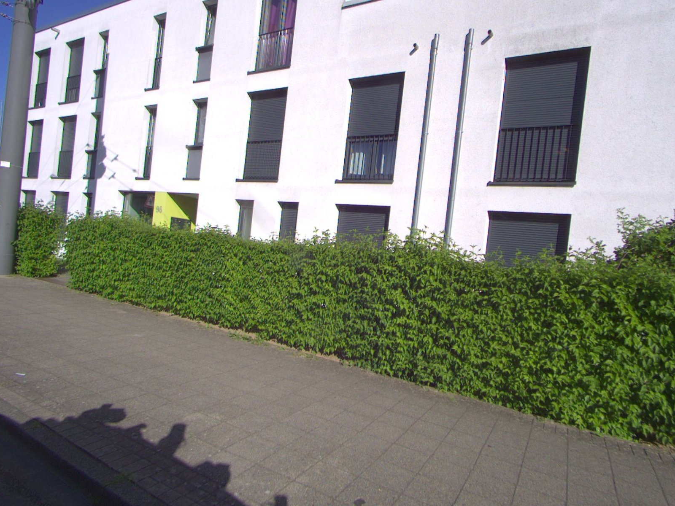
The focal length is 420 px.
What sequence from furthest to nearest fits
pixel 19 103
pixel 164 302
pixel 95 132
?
pixel 95 132
pixel 19 103
pixel 164 302

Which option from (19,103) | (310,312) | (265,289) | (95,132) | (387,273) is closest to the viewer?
(387,273)

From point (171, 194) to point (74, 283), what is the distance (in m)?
4.73

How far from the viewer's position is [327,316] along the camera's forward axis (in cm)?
559

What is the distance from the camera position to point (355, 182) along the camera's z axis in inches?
374

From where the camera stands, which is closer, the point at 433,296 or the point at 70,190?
the point at 433,296

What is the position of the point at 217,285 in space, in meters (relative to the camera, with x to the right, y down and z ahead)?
(-1.92, 0.51, 6.73)

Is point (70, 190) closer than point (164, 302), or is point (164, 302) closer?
point (164, 302)

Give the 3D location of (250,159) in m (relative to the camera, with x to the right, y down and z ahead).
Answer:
(-2.37, -2.46, 11.55)

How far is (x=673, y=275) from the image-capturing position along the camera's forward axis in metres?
3.59

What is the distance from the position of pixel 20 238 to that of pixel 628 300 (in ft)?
40.4

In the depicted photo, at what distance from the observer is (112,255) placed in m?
8.25

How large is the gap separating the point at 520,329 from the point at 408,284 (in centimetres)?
132

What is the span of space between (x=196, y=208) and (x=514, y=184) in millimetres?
10262

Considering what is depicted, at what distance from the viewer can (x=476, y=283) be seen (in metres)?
4.51

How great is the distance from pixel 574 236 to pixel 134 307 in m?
8.21

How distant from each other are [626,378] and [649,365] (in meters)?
0.23

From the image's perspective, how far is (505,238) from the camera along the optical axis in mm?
7919

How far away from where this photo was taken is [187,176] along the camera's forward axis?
41.7ft

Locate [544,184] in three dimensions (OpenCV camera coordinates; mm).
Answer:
(3731, -1183, 7410)

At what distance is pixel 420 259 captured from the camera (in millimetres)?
5013

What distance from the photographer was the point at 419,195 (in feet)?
28.1

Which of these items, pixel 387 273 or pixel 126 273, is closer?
pixel 387 273
